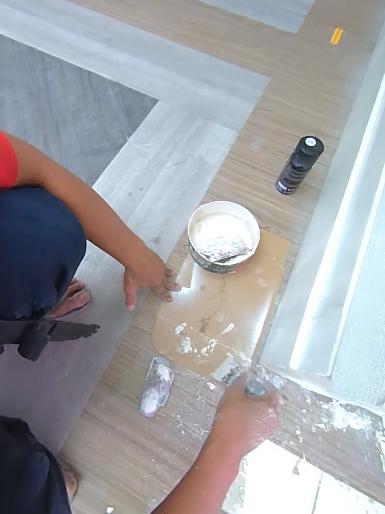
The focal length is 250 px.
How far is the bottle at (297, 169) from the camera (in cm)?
69.5
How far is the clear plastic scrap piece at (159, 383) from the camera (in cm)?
56.0
